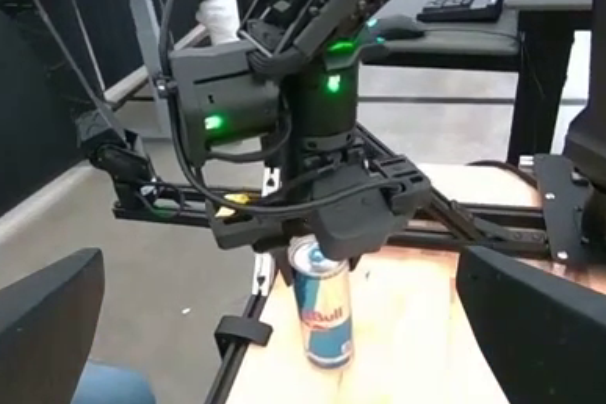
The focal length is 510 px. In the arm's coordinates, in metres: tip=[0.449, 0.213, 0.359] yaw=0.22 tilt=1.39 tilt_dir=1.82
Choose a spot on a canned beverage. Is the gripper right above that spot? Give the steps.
Canned beverage: at (321, 274)
Going straight down, the gripper lands: below the picture
Gap right in the picture ≈ 0.021 m
Gap up in the picture ≈ 0.251 m
Picture right, in the arm's axes = (cos(yaw), sin(yaw)) = (cos(0.22), sin(0.22)) = (0.976, 0.218)
Picture up, in the arm's axes = (-sin(yaw), cos(yaw)) = (-0.218, 0.976)
Move = gap right · picture right + gap up · picture up = 0.021 · (0.976, 0.218) + 0.251 · (-0.218, 0.976) = (-0.034, 0.250) m
New position = tip + move = (0.449, 0.213) + (-0.034, 0.250) = (0.415, 0.463) m
Length of the move = √((-0.034)² + 0.250²) = 0.252 m
Lined up (within 0.02 m)? 0.252 ≥ 0.02, so no
